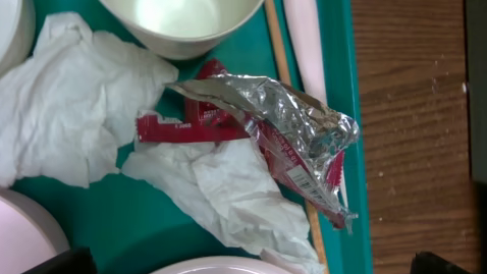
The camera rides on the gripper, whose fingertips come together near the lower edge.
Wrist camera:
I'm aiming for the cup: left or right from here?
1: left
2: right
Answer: 1
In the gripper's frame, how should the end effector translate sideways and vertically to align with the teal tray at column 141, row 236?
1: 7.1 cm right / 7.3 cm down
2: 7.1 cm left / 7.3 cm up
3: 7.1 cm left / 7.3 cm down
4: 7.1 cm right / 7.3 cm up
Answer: 3
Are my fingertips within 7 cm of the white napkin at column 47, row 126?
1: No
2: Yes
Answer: 1
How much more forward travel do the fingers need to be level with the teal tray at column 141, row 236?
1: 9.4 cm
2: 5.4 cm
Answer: 1
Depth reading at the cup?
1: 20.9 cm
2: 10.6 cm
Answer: 1
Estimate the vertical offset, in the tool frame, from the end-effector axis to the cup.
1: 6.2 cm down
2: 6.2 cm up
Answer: 2
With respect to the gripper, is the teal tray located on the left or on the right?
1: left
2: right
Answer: 1
